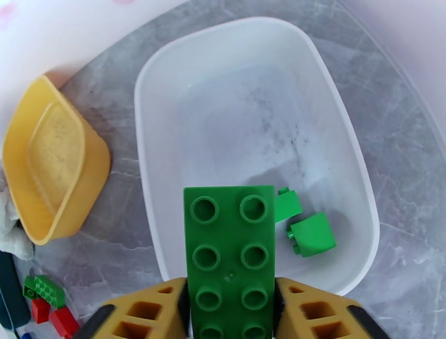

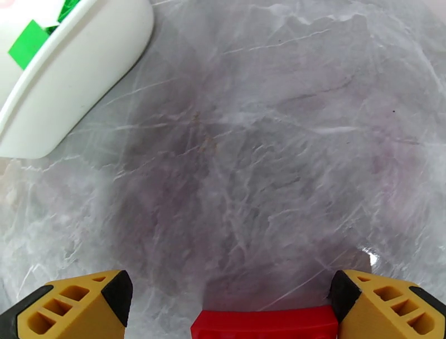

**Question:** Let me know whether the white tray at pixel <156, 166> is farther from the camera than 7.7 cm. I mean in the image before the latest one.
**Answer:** Yes.

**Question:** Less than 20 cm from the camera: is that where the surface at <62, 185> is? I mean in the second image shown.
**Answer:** Yes.

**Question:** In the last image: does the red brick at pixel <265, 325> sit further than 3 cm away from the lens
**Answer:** Yes.

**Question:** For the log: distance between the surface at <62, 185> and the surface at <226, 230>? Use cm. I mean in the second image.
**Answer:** 11.5 cm.

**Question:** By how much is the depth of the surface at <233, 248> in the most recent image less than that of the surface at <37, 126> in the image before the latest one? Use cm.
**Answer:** 19.4 cm.

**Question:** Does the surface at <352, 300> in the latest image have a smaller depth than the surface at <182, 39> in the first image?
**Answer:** Yes.

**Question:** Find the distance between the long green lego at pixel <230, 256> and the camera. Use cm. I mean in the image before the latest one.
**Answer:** 7.6 cm.

